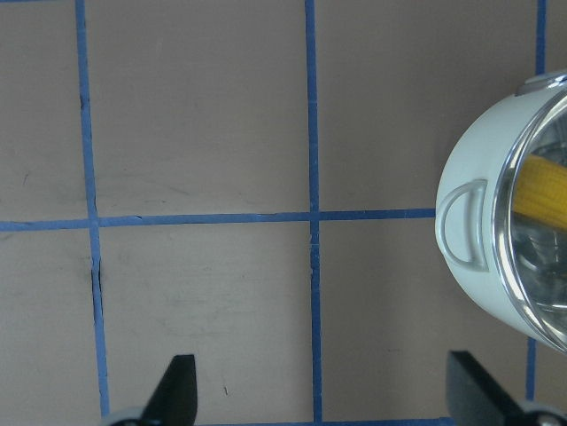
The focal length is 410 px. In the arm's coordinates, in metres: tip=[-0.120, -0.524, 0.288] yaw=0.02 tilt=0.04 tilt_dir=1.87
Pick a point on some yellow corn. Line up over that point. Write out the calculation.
Yellow corn: at (540, 199)
Spot straight below the gripper: (300, 249)
Error right in the image ~ 0.203 m
Error up in the image ~ 0.056 m
Image right, in the arm's axes = (cos(yaw), sin(yaw)) = (cos(0.02), sin(0.02)) = (1.000, 0.020)
Image up, in the arm's axes = (-sin(yaw), cos(yaw)) = (-0.020, 1.000)
Move = error right * image right + error up * image up = 0.203 * (1.000, 0.020) + 0.056 * (-0.020, 1.000) = (0.202, 0.060) m
Target = tip + move = (-0.120, -0.524) + (0.202, 0.060) = (0.082, -0.464) m
Distance to move = sqrt(0.202**2 + 0.060**2) = 0.211 m
Already lined up (within 0.02 m)? 0.211 >= 0.02, so no
